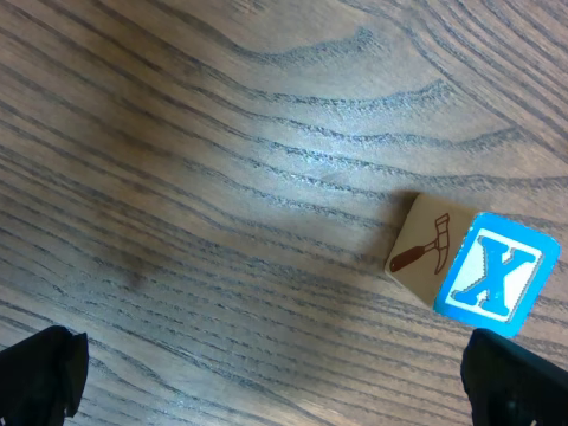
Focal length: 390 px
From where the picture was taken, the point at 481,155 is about 5.3 inches away.
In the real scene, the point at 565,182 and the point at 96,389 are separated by 7.1 inches, point to point.
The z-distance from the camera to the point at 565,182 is 5.7 inches.
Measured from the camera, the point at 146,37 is 4.3 inches away.
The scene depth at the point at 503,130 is 5.3 inches.
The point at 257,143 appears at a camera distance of 4.7 inches.
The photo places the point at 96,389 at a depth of 5.0 inches.
